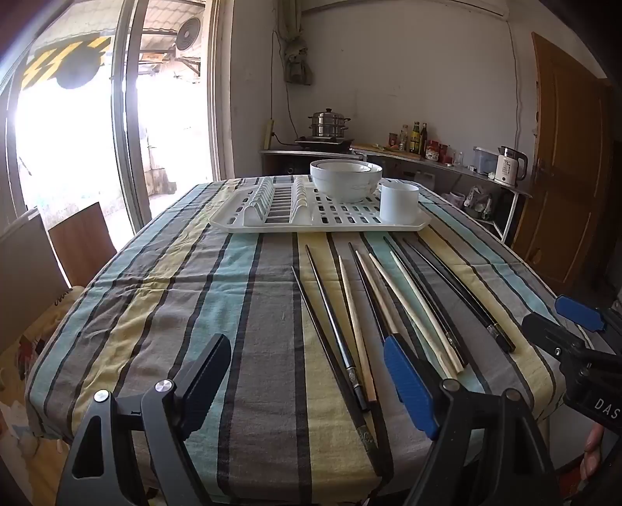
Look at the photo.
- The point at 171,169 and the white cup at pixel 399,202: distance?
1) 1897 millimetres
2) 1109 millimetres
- 1)
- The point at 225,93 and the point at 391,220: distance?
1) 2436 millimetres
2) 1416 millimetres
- 2)
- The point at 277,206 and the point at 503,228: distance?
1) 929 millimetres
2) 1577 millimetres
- 2)
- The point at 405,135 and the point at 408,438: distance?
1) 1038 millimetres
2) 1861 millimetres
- 2)
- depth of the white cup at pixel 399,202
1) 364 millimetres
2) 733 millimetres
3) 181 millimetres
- 1)
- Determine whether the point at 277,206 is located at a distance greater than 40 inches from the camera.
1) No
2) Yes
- 1)
